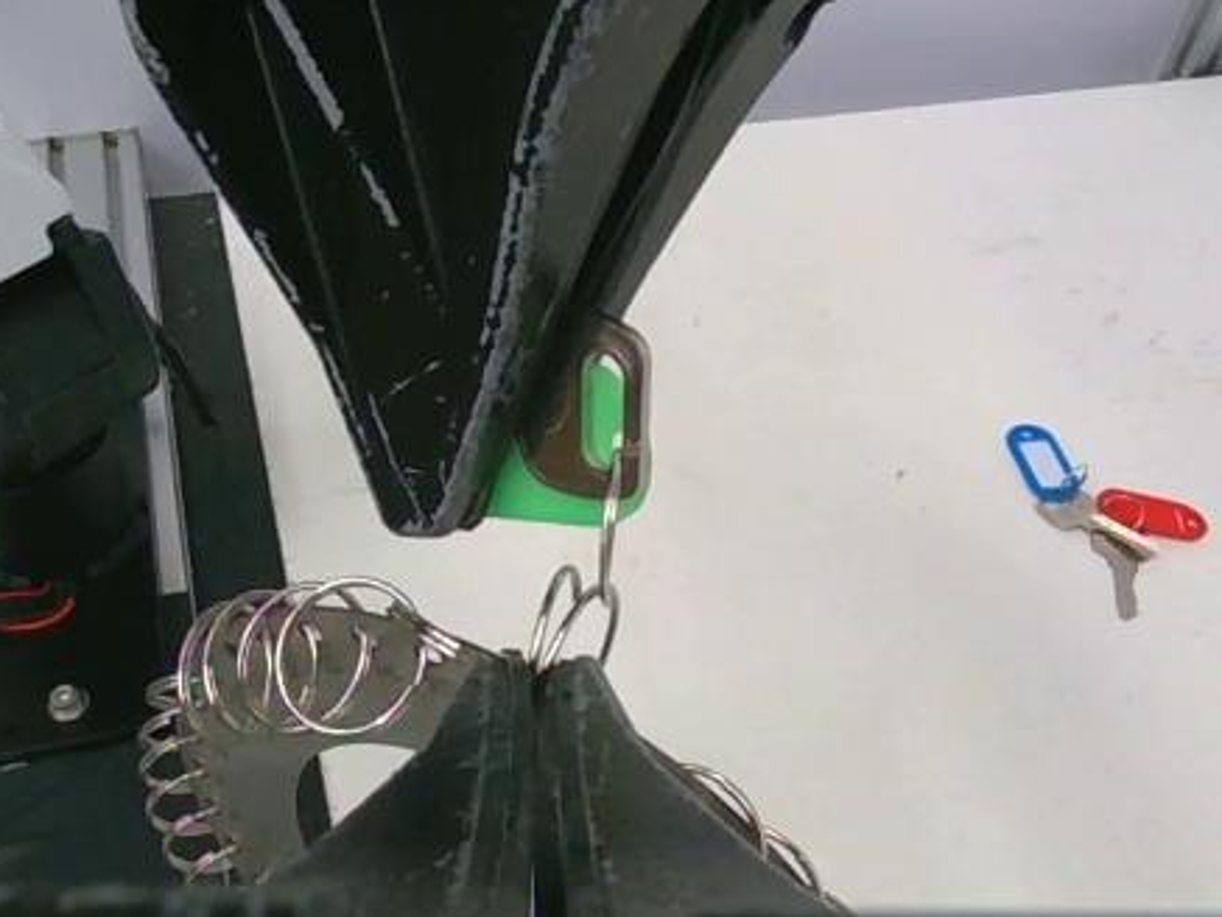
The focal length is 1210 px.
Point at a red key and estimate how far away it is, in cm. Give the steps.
Location: (1142, 513)
Opposite edges: (1098, 503), (1207, 528)
Apparent span = √((1207 - 1098)² + (528 - 503)²) = 112 px
Physical span ≈ 4.9 cm
Depth = focal length × physical span / apparent span = 1210 × 4.9 / 112 = 52.9 cm
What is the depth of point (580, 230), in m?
0.13
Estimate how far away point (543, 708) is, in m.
0.12
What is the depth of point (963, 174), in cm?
70.6
